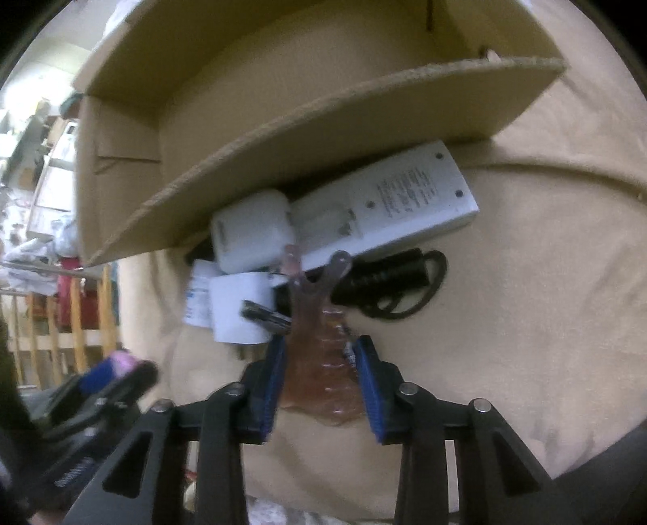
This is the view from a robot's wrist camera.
Checking point x=369, y=442 against point x=534, y=280, the farther from the camera turns out to be point x=369, y=442.
The distance between the camera and the hair clip @ x=320, y=364 comes out to 12 centimeters.
The distance between the camera and point x=371, y=454 comes out to 12 centimeters.
